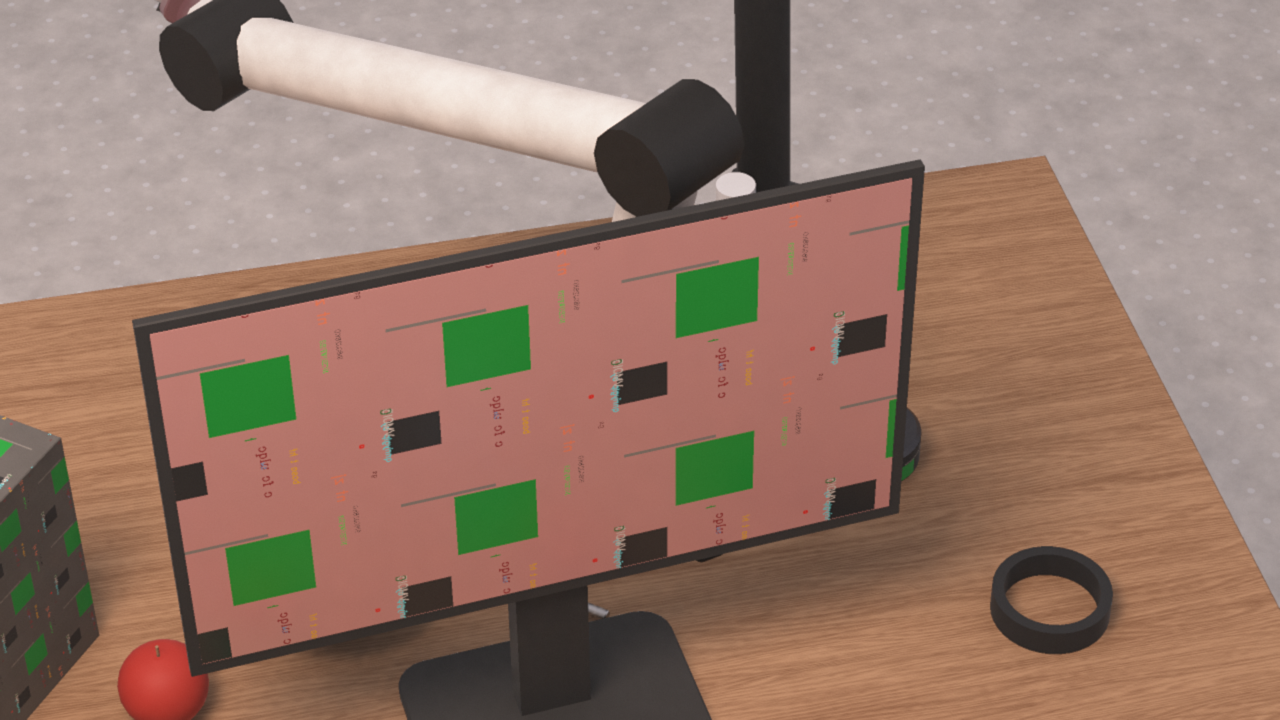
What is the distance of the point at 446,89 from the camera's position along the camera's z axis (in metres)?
2.340

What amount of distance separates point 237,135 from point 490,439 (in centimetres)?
219.4

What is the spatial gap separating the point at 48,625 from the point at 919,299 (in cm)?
83.0

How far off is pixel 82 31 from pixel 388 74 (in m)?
2.046

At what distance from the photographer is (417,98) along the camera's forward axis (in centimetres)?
235.3

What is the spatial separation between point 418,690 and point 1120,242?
75.65 inches

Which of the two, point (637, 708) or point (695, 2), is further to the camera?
point (695, 2)

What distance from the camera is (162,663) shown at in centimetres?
218.6

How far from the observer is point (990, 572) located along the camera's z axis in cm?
233.6

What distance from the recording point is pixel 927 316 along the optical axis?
8.423 feet

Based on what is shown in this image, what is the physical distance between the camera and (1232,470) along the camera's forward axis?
141.60 inches

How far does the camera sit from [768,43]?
235.0 cm

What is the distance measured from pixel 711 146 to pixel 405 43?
2074mm

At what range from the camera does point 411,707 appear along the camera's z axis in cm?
222.1

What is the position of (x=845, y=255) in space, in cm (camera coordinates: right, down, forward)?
(14.0, -7.1, 198.9)

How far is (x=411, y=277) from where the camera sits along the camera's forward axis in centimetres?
188.4

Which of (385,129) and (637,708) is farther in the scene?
(385,129)

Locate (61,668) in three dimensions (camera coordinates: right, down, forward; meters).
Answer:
(-0.447, 0.239, 2.252)

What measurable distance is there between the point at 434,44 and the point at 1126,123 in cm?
100.9

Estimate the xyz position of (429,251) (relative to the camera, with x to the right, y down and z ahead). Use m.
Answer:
(-0.191, -0.098, 2.638)
